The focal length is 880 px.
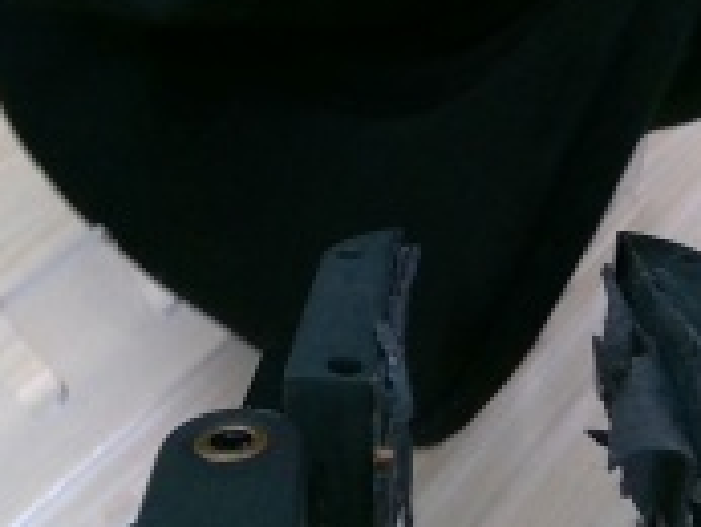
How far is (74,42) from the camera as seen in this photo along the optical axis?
194 mm

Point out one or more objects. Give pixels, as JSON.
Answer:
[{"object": "black cloth", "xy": [391, 22]}]

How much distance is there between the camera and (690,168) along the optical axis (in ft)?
1.023

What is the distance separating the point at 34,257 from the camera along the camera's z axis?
0.311m

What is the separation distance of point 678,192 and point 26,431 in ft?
0.730

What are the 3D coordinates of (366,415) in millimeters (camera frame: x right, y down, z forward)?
(2, 13, 78)

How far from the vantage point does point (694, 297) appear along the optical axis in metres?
0.089

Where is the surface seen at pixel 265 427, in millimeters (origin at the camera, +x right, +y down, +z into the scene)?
(-7, 14, 76)

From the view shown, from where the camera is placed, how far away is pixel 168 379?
267mm

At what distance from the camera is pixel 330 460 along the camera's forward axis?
79mm

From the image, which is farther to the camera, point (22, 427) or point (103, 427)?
point (103, 427)

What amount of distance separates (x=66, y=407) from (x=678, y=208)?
0.207m

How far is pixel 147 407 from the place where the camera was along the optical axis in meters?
0.262

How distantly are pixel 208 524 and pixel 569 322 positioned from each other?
0.223 metres

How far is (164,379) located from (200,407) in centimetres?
1.4

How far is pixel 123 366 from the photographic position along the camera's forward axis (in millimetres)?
250
